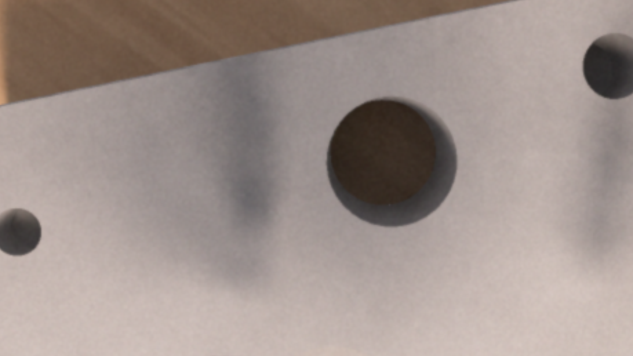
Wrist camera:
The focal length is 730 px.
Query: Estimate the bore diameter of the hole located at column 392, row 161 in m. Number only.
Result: 0.03
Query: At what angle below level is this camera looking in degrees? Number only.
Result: 85
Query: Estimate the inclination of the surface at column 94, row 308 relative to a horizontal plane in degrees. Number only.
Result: 0
